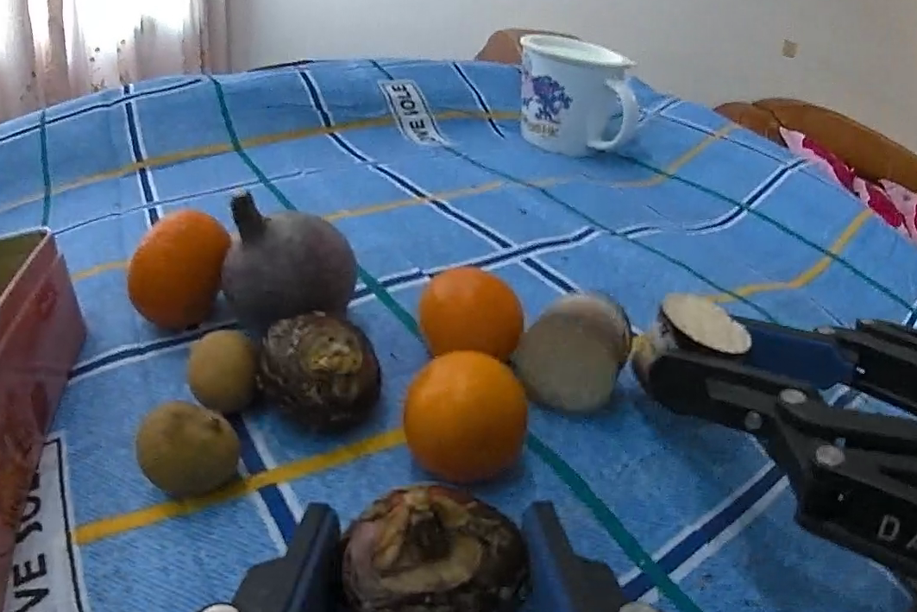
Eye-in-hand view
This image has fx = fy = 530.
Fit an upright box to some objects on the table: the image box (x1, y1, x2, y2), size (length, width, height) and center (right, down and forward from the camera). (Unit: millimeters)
- small brown round fruit: [135, 401, 240, 499], [28, 16, 21], [-72, 38, 123] mm

